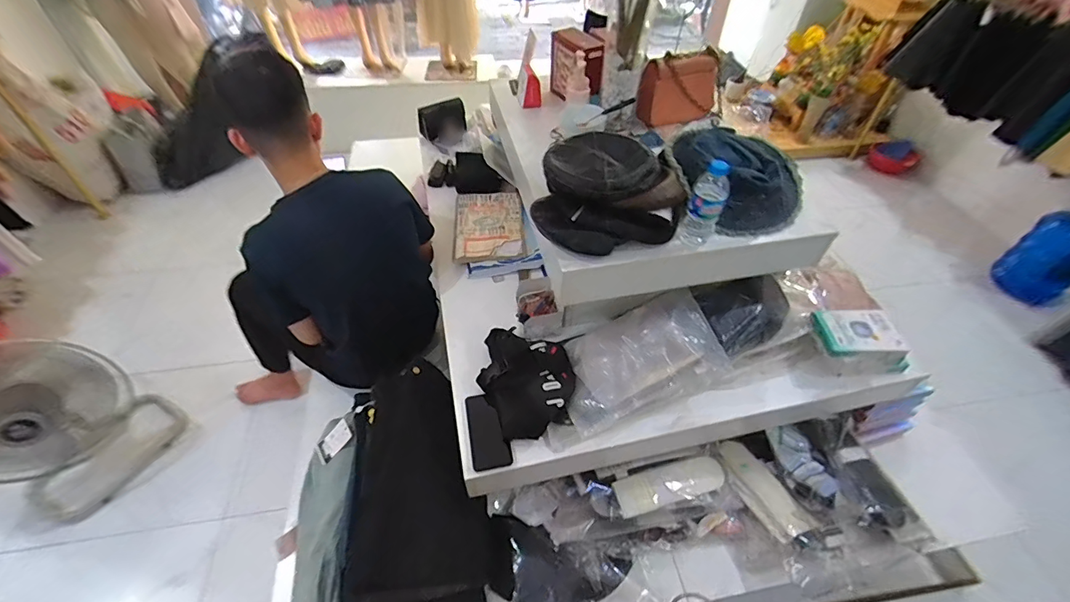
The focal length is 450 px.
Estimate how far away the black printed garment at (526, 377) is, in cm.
97.1
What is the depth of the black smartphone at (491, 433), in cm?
92.7
